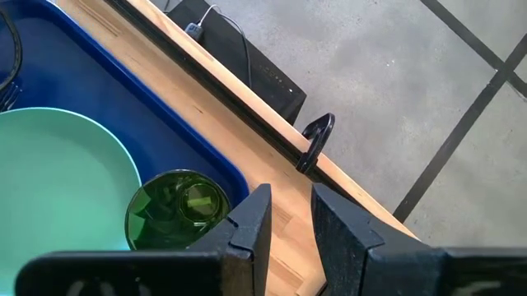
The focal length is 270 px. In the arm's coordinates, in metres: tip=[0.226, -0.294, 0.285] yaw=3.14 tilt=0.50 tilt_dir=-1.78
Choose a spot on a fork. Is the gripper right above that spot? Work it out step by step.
Fork: pixel (10, 94)
Spot straight below the gripper: (253, 186)
Gap right in the image ≈ -0.329 m
Gap up in the image ≈ 0.120 m
Image right, in the arm's axes = (cos(yaw), sin(yaw)) = (cos(3.14), sin(3.14)) = (-1.000, 0.002)
Image up, in the arm's axes = (-sin(yaw), cos(yaw)) = (-0.002, -1.000)
Move = gap right · image right + gap up · image up = -0.329 · (-1.000, 0.002) + 0.120 · (-0.002, -1.000) = (0.329, -0.121) m
New position = tip + move = (0.226, -0.294) + (0.329, -0.121) = (0.555, -0.415) m
Length of the move = √(0.329² + (-0.121)²) = 0.351 m
Lined up (within 0.02 m)? 0.351 ≥ 0.02, so no
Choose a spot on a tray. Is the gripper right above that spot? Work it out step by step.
Tray: pixel (74, 79)
Spot straight below the gripper: (253, 186)
Gap right in the image ≈ -0.256 m
Gap up in the image ≈ 0.150 m
Image right, in the arm's axes = (cos(yaw), sin(yaw)) = (cos(3.14), sin(3.14)) = (-1.000, 0.002)
Image up, in the arm's axes = (-sin(yaw), cos(yaw)) = (-0.002, -1.000)
Move = gap right · image right + gap up · image up = -0.256 · (-1.000, 0.002) + 0.150 · (-0.002, -1.000) = (0.256, -0.151) m
New position = tip + move = (0.226, -0.294) + (0.256, -0.151) = (0.482, -0.445) m
Length of the move = √(0.256² + (-0.151)²) = 0.297 m
Lined up (within 0.02 m)? 0.297 ≥ 0.02, so no
